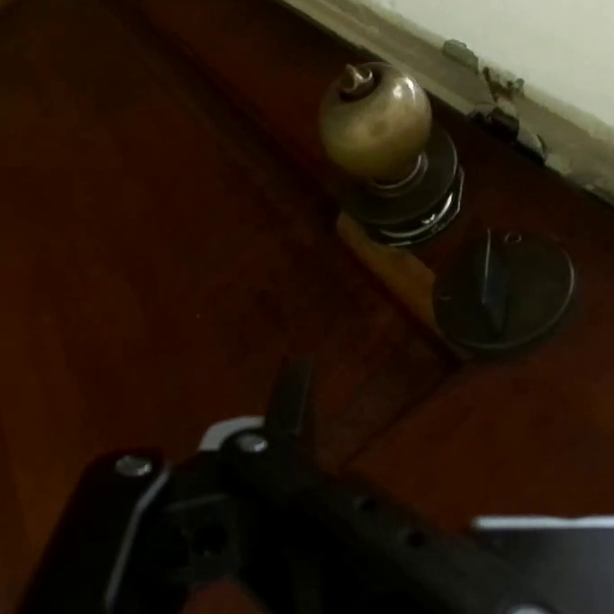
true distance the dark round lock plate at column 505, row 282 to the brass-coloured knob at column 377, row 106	9.5cm
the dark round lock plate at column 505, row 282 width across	6.2cm
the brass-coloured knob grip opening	5.1cm
